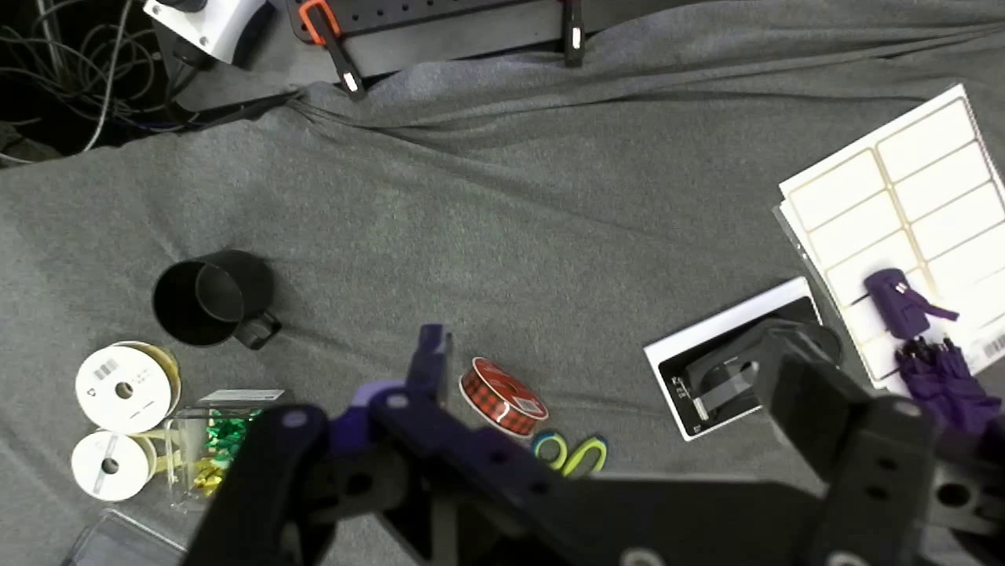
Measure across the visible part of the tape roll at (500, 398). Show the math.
True size ~ 8.9 cm
Edge pixels: (467, 371), (535, 426)
Size in pixels = sqrt((535 - 467)**2 + (426 - 371)**2) = 87 px
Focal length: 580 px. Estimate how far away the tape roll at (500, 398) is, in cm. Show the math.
Distance from the camera = focal length * true size / size in pixels = 580 * 8.9 / 87 = 59.3 cm
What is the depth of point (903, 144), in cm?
63.3
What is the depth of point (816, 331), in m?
0.65
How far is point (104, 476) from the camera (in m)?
0.65
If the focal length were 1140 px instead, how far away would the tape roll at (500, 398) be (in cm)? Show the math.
Distance from the camera = focal length * true size / size in pixels = 1140 * 8.9 / 87 = 116.6 cm
